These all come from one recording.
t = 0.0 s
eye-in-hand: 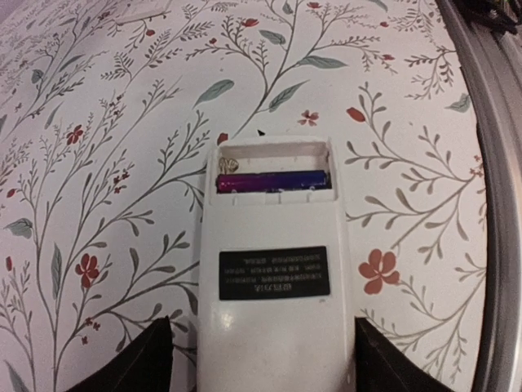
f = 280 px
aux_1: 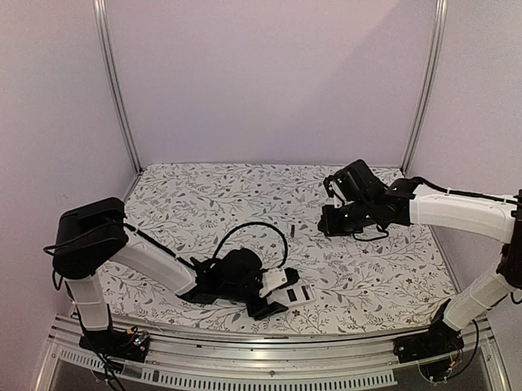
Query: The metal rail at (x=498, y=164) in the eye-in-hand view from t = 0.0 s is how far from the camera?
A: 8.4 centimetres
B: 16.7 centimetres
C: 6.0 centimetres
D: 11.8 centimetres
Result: D
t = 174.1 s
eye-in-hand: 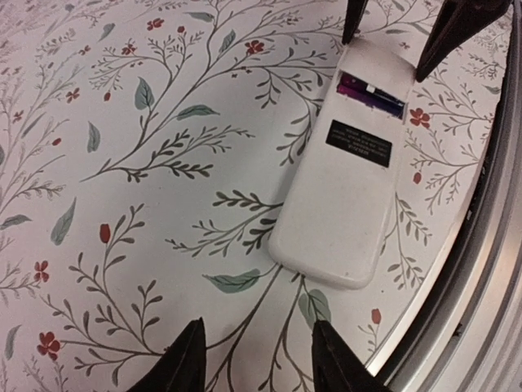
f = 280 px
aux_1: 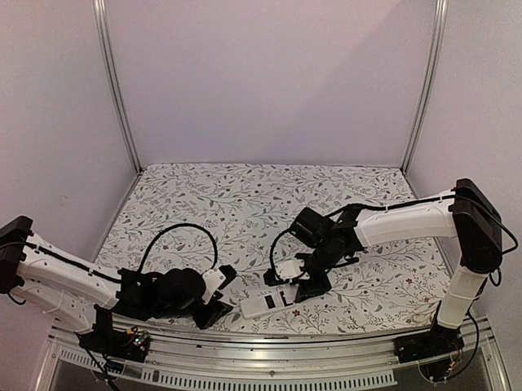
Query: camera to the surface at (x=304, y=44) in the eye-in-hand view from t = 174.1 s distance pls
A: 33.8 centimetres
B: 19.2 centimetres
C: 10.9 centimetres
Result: B
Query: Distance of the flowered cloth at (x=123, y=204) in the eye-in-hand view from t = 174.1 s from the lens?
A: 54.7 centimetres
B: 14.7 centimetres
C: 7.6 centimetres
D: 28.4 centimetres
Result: B
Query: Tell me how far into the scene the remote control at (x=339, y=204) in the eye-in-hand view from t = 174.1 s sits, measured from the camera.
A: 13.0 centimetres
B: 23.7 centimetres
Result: A
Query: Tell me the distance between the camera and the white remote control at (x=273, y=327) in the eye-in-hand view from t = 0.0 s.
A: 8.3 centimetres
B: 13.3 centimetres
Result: A
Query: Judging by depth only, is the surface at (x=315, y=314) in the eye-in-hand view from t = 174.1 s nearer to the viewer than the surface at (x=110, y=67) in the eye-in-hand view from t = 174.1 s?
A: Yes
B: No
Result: A
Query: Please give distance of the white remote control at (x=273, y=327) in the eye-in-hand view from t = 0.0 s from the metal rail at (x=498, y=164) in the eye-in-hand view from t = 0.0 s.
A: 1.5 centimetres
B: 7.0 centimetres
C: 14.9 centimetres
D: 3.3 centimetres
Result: C
